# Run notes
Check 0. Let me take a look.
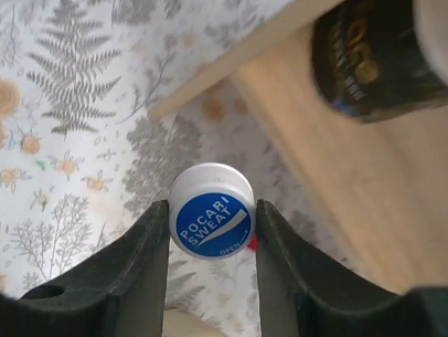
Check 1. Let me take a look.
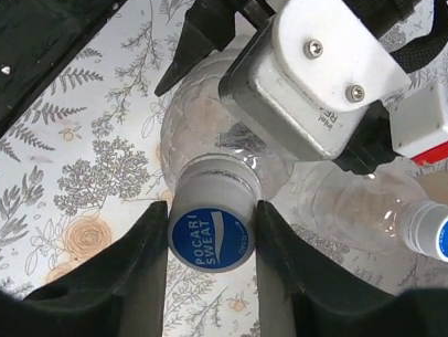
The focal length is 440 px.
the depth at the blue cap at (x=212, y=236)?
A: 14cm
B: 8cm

A

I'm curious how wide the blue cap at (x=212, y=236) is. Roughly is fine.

3cm

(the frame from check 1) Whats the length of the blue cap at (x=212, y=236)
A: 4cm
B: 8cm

A

